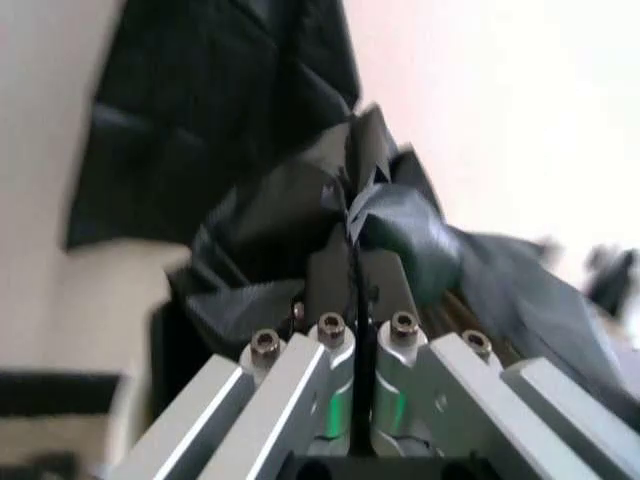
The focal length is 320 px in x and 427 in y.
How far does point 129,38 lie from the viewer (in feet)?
0.92

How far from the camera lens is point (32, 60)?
0.30m

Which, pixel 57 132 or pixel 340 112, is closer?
pixel 57 132

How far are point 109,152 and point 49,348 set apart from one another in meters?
0.22

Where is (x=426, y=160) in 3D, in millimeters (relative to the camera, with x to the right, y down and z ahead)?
(224, -126, 664)

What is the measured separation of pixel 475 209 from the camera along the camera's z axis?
2.751ft

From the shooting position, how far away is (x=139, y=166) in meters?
0.34

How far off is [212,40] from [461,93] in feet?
1.70

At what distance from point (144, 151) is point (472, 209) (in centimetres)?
76.5

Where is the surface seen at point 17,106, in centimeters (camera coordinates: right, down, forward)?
(-28.3, -9.6, 30.1)

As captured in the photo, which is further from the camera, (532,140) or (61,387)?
(532,140)

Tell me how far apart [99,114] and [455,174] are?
2.242 ft

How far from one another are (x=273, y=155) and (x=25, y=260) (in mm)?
287

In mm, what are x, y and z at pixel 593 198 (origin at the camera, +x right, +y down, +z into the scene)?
(719, -85, 835)

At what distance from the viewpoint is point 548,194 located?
949 millimetres

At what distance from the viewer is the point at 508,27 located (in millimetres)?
660

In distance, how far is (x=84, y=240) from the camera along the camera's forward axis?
346mm

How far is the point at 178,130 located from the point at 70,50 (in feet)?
0.35

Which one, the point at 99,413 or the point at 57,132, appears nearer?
the point at 57,132

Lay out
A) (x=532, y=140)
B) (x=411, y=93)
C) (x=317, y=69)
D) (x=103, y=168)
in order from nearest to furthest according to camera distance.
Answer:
(x=103, y=168), (x=317, y=69), (x=411, y=93), (x=532, y=140)

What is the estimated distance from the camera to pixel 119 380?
46.0 centimetres

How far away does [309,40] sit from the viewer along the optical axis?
0.39 metres

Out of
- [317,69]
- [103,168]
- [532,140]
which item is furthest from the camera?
[532,140]
